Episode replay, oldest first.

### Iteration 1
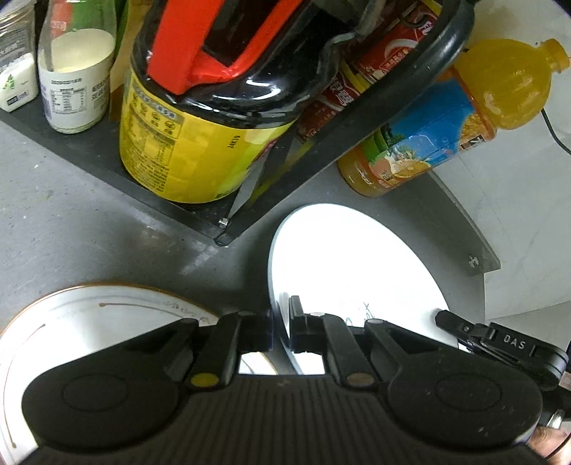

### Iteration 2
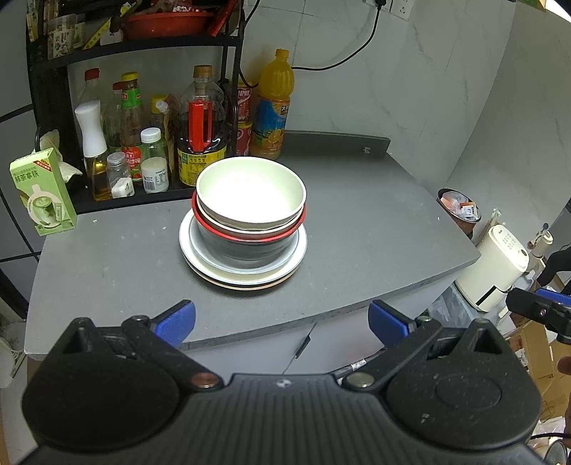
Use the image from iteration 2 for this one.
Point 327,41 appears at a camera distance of 52.4 centimeters.
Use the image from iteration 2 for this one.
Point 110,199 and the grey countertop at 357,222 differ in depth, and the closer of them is point 110,199.
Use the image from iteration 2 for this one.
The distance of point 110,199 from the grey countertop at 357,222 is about 50.1 centimeters.
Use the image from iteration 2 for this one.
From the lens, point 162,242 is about 41.8 centimeters away.
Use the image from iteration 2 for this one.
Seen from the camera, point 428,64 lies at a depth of 63.2 centimeters.
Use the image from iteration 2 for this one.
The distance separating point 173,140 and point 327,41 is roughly 44.2 centimeters.
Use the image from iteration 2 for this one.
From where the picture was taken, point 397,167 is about 77.4 centimeters away.
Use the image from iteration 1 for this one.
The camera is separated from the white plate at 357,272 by 21.4 centimeters.
